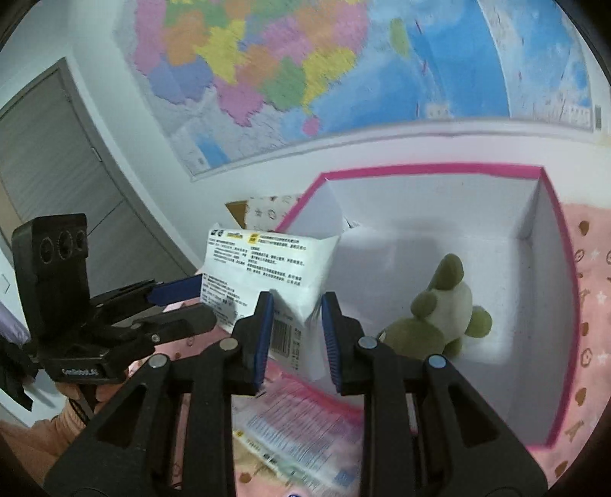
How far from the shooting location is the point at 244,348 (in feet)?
0.250

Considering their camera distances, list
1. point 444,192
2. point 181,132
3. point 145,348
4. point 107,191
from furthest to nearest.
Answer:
point 107,191 → point 181,132 → point 444,192 → point 145,348

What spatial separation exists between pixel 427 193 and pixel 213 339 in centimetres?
36.0

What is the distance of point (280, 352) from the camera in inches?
4.66

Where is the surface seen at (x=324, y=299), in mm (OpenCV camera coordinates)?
(14, 28, 111)

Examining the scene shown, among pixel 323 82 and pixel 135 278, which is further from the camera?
pixel 135 278

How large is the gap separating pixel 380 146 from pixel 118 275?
1430 mm

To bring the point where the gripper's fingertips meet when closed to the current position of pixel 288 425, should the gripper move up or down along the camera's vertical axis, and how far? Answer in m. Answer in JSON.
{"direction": "down", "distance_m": 0.118}

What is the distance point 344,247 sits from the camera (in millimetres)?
342

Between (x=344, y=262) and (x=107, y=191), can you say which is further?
(x=107, y=191)

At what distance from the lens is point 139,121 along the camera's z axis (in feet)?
2.055

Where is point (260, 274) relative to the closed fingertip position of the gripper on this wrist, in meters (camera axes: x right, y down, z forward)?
(-0.022, -0.017, 0.005)

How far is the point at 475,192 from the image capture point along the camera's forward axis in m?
0.199

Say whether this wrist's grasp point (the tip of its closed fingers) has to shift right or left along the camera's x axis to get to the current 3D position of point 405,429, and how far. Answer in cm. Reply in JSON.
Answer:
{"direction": "right", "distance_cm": 2.7}

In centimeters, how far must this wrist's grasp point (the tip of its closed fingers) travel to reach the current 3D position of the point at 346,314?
15.3

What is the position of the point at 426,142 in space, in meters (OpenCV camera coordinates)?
(0.159, -0.119, 0.238)

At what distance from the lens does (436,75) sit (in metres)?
0.169

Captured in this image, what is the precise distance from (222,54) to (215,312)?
15.40 inches

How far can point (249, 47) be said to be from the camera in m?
0.259

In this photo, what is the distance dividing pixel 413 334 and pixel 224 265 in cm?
15.5

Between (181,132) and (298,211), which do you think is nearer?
(298,211)

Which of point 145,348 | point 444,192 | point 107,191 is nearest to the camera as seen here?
point 145,348

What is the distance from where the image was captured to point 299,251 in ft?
0.396

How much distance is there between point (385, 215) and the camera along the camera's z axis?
1.011 ft

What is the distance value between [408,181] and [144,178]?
125.3 centimetres

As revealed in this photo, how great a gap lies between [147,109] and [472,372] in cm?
90.3

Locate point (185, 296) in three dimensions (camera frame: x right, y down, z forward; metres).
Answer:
(-0.093, 0.047, 0.178)
